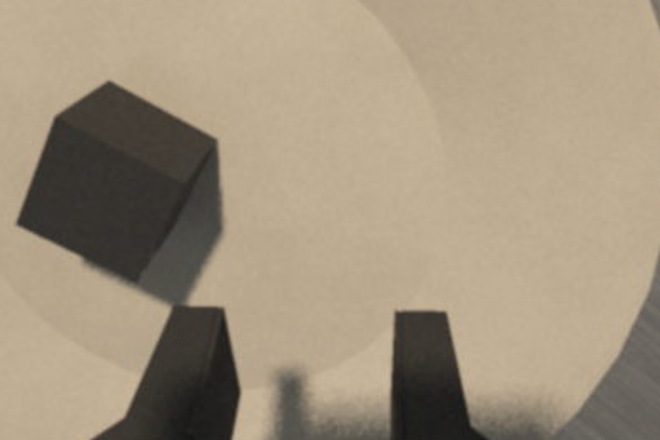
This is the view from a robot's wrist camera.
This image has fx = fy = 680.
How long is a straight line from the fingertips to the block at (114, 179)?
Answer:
Approx. 2.6 in.
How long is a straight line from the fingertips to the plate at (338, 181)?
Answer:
Approx. 2.8 in.
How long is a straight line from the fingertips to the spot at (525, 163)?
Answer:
Approx. 3.1 in.
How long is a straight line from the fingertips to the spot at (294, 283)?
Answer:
Approx. 3.1 in.
